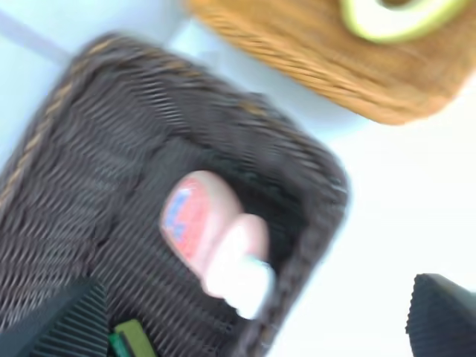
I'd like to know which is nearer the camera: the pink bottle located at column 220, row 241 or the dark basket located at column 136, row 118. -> The pink bottle
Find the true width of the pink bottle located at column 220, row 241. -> 5.1cm
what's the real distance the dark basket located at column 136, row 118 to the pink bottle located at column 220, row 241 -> 12.4cm
